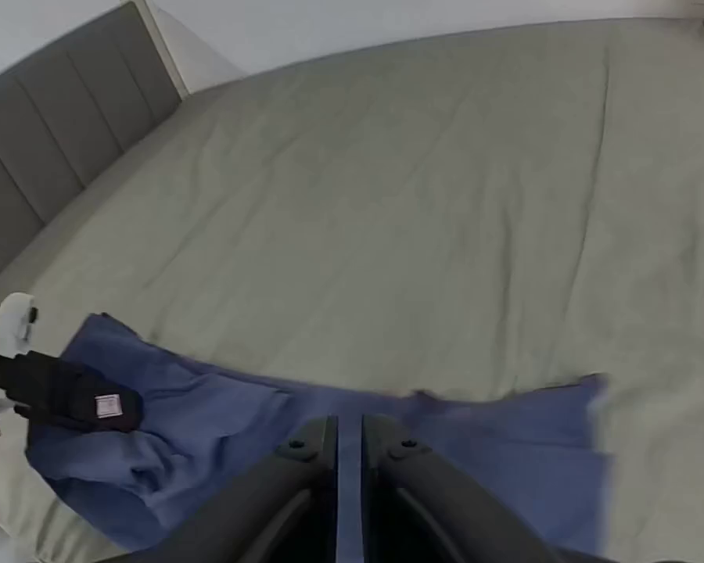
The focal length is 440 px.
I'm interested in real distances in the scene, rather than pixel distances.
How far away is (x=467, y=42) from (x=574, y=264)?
2.323 feet

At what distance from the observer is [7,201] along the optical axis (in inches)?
30.28

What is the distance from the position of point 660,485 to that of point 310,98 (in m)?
0.853

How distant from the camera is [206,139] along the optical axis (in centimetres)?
86.3

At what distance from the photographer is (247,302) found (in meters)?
0.457

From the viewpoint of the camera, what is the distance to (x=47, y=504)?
33.4cm

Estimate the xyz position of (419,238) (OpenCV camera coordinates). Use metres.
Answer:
(0.069, -0.044, 0.449)

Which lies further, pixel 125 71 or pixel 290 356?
pixel 125 71

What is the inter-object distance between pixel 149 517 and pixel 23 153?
2.922 feet

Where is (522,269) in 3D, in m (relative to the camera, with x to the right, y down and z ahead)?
(0.152, -0.009, 0.378)

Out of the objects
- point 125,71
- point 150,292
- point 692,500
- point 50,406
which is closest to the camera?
point 692,500

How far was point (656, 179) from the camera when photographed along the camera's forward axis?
1.310 feet

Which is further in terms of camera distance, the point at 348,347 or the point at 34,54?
the point at 34,54

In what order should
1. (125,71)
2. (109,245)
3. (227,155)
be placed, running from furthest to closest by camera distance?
(125,71) > (227,155) > (109,245)

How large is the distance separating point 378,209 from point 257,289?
6.49 inches

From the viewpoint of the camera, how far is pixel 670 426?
0.792 ft

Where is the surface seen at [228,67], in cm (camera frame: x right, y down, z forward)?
(-37.4, -63.8, 119.4)

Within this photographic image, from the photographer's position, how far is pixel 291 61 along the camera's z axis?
3.703 ft

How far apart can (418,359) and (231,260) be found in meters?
0.274

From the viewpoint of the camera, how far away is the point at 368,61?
3.032ft

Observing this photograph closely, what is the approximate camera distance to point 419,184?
517 millimetres

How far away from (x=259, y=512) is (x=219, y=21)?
4.350 feet

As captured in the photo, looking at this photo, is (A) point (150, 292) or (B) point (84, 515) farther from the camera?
(A) point (150, 292)
